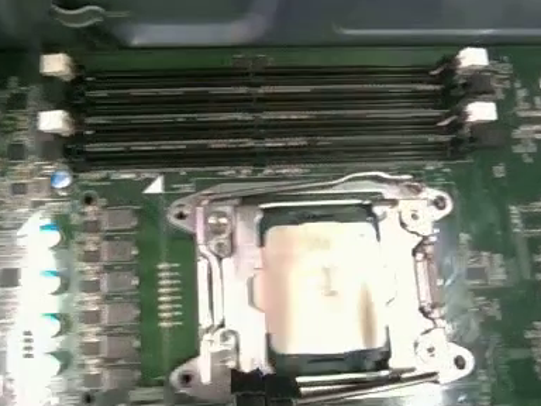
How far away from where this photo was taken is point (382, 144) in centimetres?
21.1

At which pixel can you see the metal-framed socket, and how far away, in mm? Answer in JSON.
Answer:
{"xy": [203, 264], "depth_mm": 192}

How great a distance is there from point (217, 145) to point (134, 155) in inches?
1.19

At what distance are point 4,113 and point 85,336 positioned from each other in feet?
0.28

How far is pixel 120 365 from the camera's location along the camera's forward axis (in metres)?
0.18

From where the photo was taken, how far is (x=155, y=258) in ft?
0.64

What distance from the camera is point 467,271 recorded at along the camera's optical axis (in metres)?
0.21

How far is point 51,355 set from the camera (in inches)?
7.01

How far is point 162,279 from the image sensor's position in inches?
7.58

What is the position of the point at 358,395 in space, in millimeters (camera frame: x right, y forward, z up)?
(30, 193, -65)

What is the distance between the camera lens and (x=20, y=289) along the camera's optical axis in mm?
185

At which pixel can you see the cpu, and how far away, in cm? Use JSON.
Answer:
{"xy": [324, 285], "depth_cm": 19.2}

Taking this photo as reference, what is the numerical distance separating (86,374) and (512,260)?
157 mm

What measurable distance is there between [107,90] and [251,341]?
0.10 metres

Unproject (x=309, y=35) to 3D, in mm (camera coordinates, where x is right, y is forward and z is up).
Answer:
(15, 211, 63)

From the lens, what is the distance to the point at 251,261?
19.1cm

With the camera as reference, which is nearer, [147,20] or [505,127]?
[147,20]

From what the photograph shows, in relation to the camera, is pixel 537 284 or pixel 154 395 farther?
pixel 537 284
